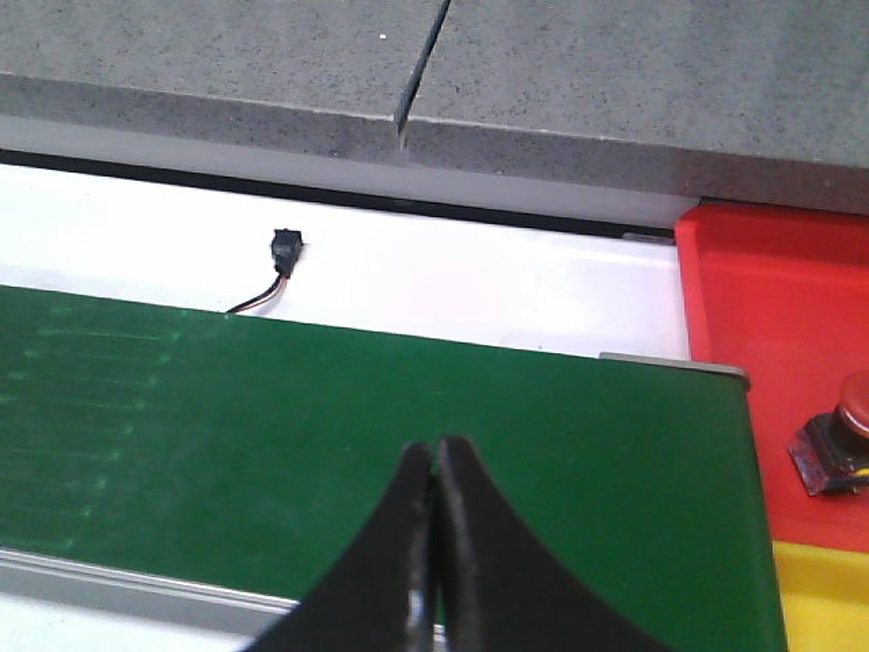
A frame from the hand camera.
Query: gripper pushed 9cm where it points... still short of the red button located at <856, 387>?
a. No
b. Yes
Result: b.
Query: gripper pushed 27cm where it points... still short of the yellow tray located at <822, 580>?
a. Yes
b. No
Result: b.
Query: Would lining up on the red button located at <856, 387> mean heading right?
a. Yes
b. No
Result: a.
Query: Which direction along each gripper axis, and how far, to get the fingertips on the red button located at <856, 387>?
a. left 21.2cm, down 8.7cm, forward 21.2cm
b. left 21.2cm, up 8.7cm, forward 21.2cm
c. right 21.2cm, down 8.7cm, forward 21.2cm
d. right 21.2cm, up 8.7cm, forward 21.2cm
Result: c.
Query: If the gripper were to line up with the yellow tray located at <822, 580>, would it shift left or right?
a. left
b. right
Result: b.
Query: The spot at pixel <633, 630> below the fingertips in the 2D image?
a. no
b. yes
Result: b.
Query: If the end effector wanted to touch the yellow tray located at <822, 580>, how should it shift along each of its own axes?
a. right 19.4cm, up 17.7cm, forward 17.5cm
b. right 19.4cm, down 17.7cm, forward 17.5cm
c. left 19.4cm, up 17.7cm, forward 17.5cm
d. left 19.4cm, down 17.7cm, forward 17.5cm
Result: b.
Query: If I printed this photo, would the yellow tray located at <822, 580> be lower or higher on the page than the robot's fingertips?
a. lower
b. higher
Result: a.
